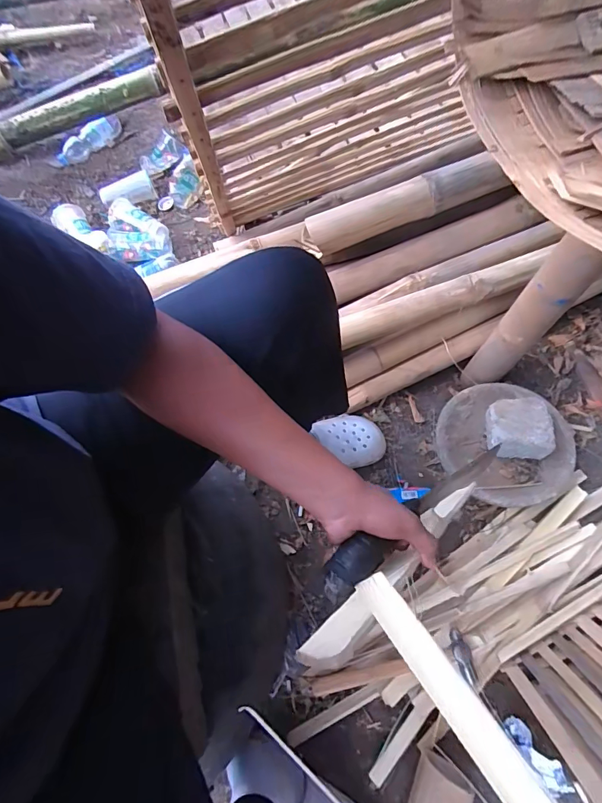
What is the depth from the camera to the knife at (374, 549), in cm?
50.6
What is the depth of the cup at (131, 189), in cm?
119.9
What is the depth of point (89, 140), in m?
1.249
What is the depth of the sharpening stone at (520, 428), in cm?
79.5
